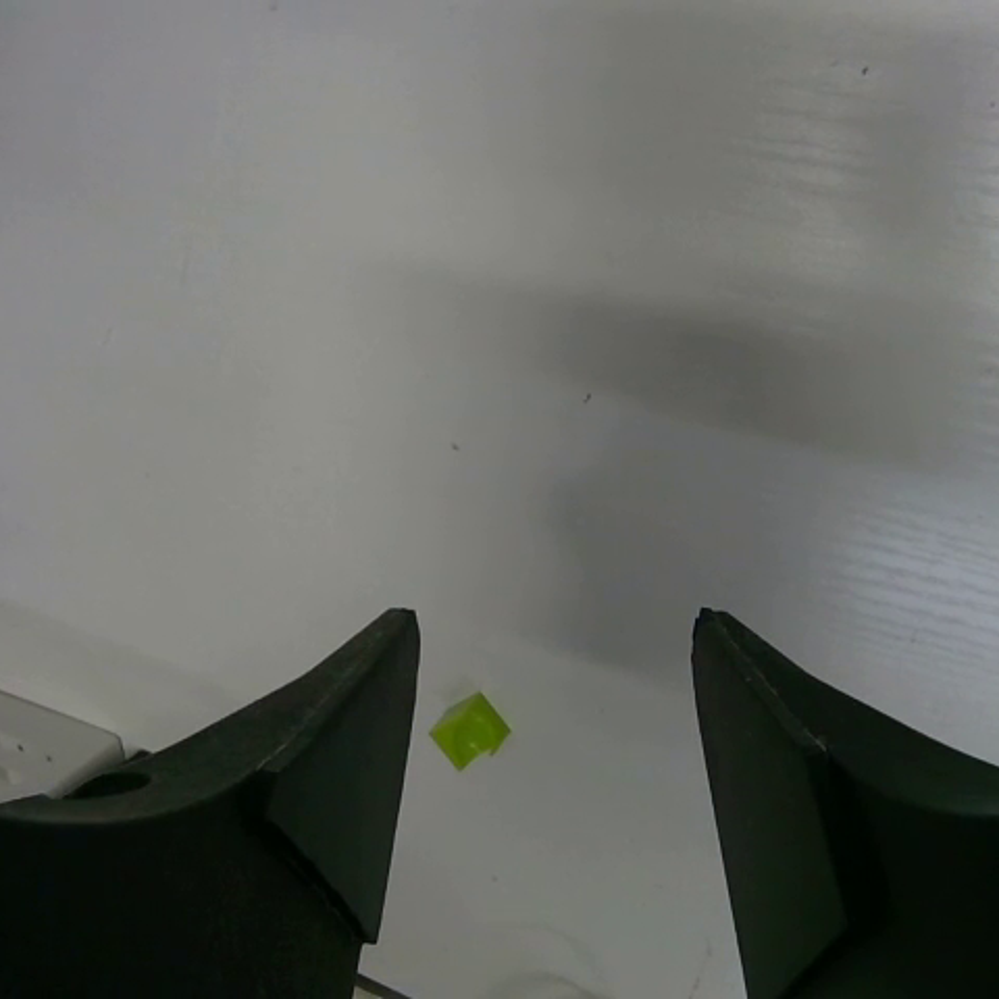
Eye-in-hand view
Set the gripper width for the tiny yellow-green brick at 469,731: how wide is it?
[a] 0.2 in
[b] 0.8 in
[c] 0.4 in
b
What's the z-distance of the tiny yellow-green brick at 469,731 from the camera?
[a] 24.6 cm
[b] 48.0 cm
a
